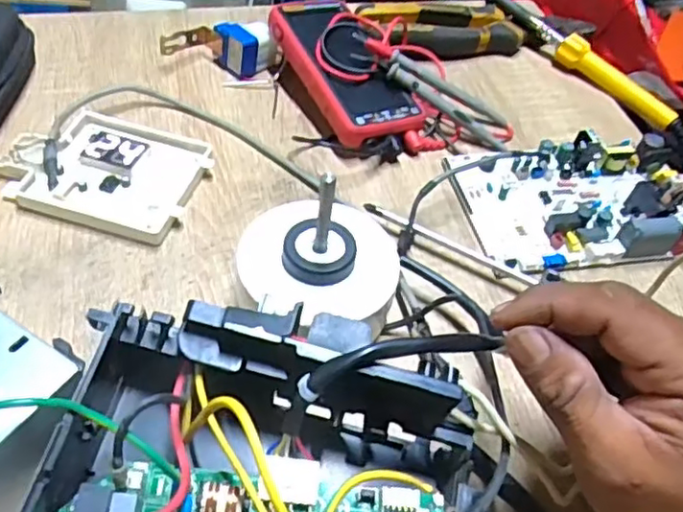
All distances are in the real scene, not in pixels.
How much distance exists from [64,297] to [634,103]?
48.3cm

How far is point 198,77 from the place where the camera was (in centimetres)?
53.3

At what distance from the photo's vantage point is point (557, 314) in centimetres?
25.2

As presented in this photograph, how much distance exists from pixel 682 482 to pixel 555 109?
1.250ft

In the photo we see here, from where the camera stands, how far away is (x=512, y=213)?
46.1 cm

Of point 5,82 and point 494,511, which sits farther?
point 5,82

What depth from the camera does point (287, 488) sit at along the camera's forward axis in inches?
10.03

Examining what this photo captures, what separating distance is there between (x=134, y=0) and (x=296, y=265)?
835mm

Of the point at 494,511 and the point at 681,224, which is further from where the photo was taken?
the point at 681,224

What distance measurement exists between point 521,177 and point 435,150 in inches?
2.68

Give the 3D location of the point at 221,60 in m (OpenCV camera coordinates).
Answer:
(-0.102, -0.165, 0.535)

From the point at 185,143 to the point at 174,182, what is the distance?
0.131 feet

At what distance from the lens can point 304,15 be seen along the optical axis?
515mm

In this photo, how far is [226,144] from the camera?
1.577 feet

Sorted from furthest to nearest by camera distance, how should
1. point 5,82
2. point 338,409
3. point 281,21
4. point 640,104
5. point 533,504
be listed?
point 640,104
point 281,21
point 5,82
point 533,504
point 338,409

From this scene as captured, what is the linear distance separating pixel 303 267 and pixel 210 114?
0.709 ft

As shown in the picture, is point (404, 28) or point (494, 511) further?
point (404, 28)

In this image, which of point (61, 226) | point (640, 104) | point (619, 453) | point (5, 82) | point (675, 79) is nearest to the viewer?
point (619, 453)

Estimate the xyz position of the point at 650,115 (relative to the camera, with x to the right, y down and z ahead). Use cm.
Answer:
(26.3, -12.0, 56.1)

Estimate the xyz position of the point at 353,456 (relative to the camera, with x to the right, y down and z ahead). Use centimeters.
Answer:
(0.6, 9.9, 31.4)

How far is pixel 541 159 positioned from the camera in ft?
1.600

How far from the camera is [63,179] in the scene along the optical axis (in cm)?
42.6

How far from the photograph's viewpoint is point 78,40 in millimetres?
544
